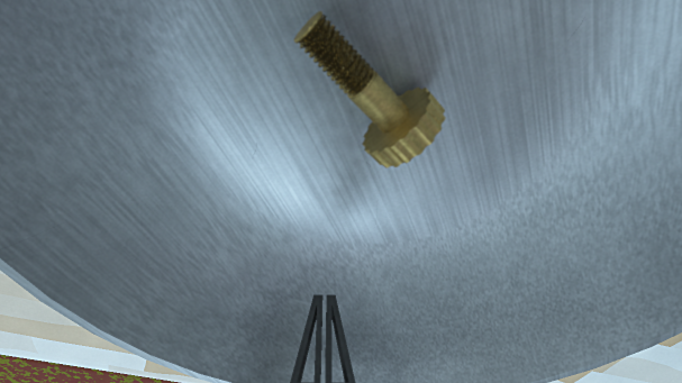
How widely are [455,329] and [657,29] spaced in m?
0.093

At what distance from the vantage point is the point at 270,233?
0.379 ft

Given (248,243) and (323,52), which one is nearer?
(323,52)

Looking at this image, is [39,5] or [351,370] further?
[351,370]

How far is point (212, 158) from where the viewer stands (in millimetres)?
102

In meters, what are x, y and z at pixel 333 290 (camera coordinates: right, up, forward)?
(-0.003, -0.032, 0.123)

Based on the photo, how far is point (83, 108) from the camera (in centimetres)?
8.0

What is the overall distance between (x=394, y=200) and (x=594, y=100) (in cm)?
5.5

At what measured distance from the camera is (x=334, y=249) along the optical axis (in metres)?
0.121

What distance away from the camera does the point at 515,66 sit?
0.088 m

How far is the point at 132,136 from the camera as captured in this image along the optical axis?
89 millimetres

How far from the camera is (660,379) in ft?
0.613

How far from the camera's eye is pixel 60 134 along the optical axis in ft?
0.261

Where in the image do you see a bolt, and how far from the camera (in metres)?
(374, 97), 0.078 metres

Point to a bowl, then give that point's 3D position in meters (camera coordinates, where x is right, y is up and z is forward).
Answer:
(273, 198), at (-0.020, -0.002, 0.111)

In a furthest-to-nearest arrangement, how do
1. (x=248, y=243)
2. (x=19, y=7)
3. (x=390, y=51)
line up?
(x=248, y=243), (x=390, y=51), (x=19, y=7)

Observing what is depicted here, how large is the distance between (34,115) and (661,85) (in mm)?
133

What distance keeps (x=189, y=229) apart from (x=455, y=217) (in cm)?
7.9

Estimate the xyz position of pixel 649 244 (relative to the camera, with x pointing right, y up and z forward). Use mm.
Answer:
(79, -14, 98)
